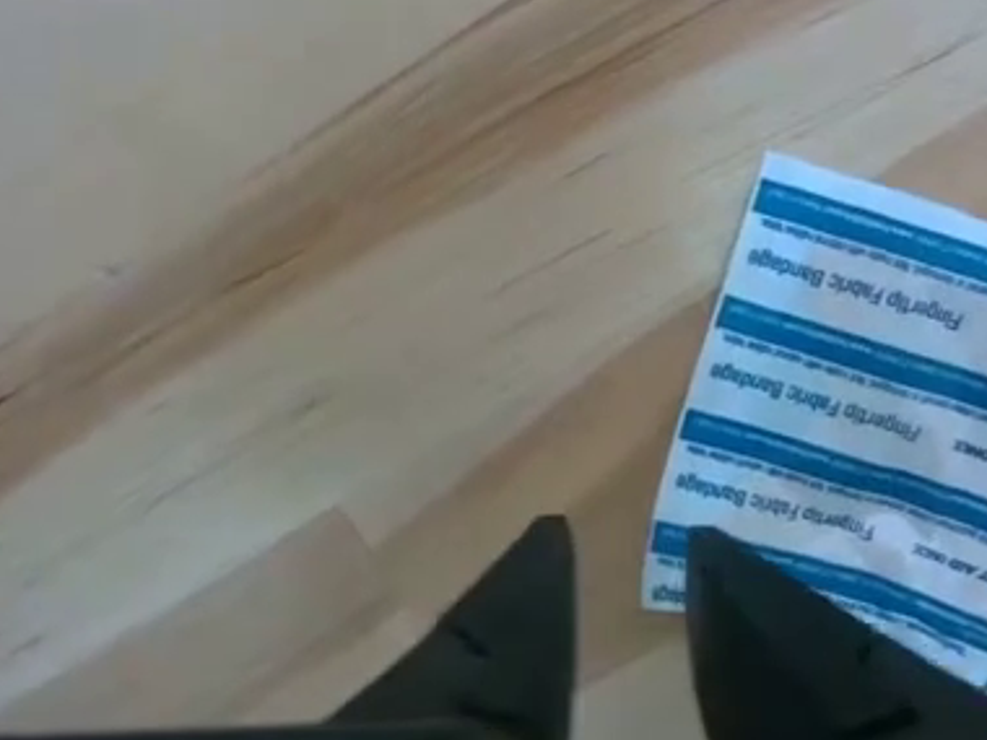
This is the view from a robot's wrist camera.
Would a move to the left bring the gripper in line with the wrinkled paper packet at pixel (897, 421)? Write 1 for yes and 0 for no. 0
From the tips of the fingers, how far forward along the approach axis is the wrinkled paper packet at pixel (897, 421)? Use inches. 0.4 inches
